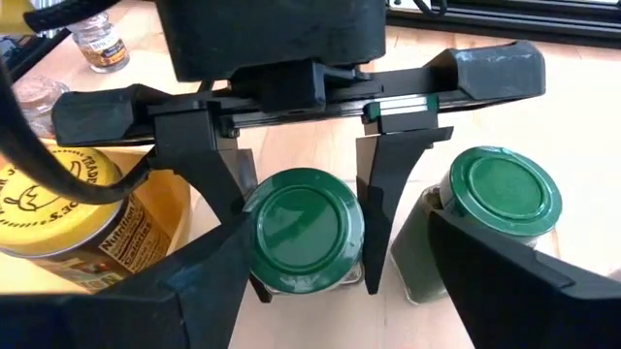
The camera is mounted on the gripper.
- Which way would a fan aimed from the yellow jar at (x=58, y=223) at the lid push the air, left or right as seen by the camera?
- Right.
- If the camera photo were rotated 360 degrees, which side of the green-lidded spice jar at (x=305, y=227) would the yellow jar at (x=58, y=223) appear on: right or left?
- Left.
